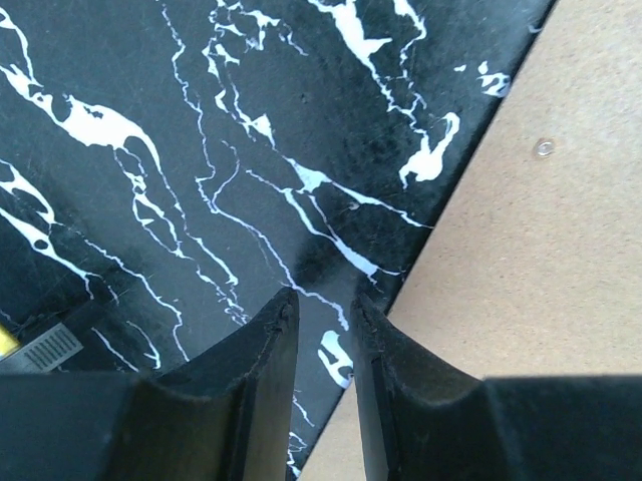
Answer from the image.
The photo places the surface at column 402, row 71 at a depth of 10.9 centimeters.
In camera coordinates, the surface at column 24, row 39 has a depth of 12.9 centimeters.
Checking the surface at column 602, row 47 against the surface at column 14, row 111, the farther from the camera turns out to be the surface at column 14, row 111.
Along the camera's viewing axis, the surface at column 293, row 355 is 13.8 centimeters out.
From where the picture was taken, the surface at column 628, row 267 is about 12.0 centimeters away.
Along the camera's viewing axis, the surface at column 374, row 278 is 14.3 centimeters out.
